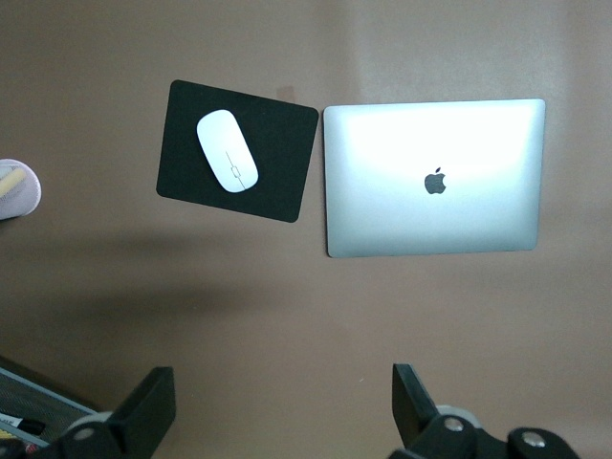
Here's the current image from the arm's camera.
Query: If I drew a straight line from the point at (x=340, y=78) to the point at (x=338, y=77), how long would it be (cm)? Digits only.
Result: 0.3
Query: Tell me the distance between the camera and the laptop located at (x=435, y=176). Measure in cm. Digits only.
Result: 51.8
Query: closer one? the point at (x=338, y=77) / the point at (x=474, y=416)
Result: point at (x=338, y=77)
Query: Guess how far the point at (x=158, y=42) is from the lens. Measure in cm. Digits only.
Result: 49.3
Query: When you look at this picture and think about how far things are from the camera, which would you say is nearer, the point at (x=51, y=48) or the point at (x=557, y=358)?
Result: point at (x=51, y=48)
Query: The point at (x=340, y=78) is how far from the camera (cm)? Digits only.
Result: 50.2
